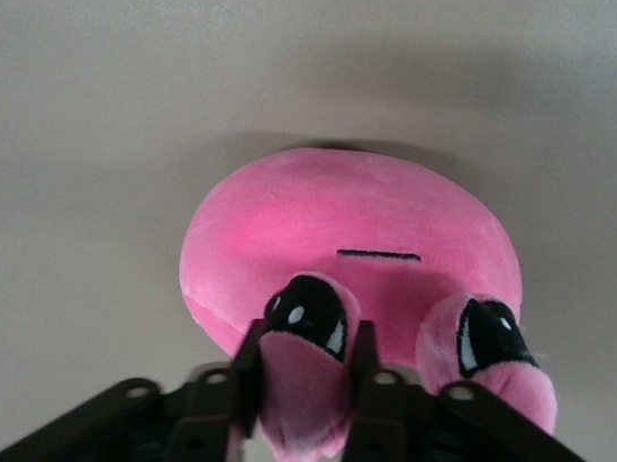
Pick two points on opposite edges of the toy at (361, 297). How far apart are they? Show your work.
Physical size ≈ 16.0 cm
Opposite edges: (195, 318), (520, 279)
Size in the image = √((520 - 195)² + (318 - 279)²) = 327 px
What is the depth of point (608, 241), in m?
0.322
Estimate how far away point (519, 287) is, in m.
0.213
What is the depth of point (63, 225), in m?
0.311
